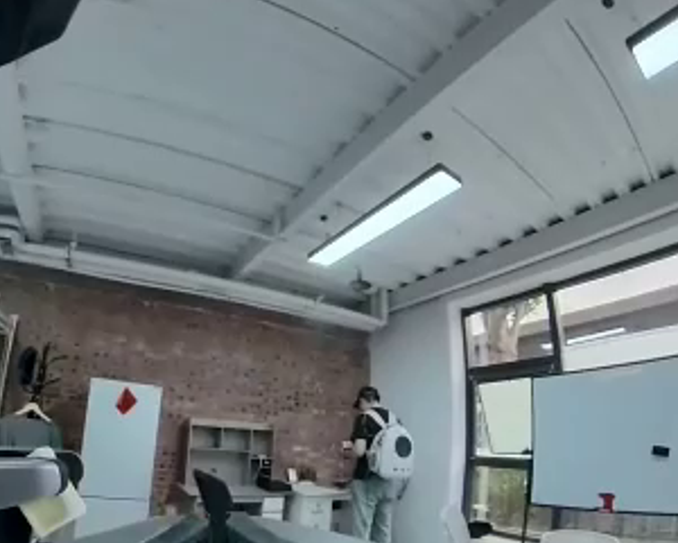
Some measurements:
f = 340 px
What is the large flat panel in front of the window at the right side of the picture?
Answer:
It is a whiteboard.
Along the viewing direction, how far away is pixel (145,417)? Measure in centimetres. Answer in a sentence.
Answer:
I'd say 215 cm.
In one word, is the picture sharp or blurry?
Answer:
Blurry
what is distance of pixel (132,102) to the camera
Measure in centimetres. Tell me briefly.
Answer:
Estimated at 135 cm.
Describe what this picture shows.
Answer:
A person wearing a backpack stands near the corner of an office-like room with a brick wall, desks, a white fridge, a whiteboard and hanging ceiling lights.
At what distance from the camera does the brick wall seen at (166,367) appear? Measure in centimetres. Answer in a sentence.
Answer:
That's 277 cm.
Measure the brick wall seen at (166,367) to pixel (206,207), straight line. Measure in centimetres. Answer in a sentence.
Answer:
It comes to 164 cm.
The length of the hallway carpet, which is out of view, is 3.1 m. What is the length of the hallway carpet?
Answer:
3.1 m
